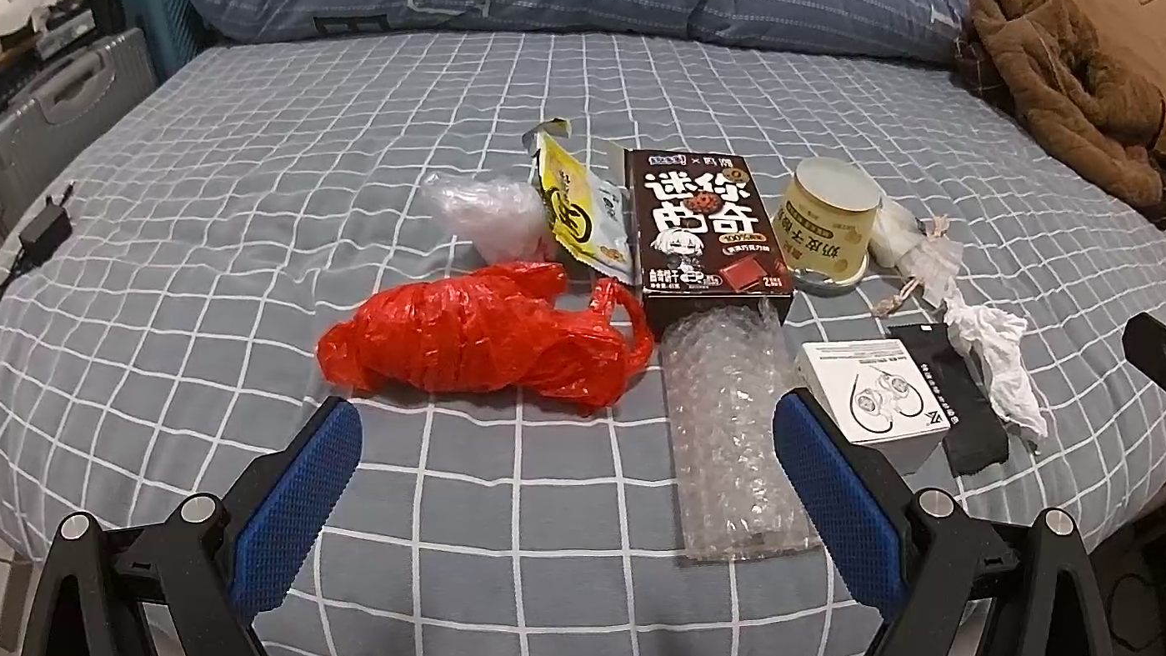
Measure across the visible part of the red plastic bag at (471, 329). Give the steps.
Actual size ≈ 17.0 cm
Opposite edges: (341, 321), (653, 342)
Apparent size = √((653 − 341)² + (342 − 321)²) = 313 px
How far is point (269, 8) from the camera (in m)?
0.787
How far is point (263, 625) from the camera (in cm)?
17.3
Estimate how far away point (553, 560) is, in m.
0.200
